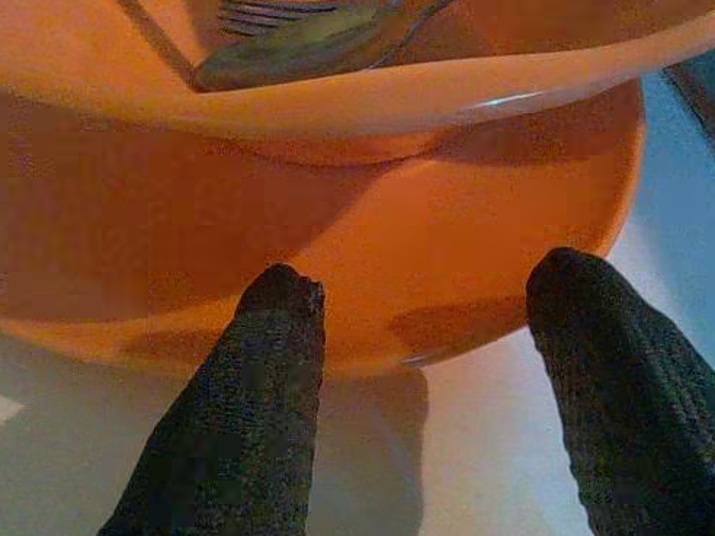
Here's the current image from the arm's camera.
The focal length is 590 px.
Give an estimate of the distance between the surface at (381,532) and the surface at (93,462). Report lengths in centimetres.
5.4
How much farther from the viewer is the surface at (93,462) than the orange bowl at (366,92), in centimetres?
4.3
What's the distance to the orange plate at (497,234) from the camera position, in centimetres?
13.5
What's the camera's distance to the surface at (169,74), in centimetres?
14.5
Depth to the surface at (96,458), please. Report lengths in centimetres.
11.1
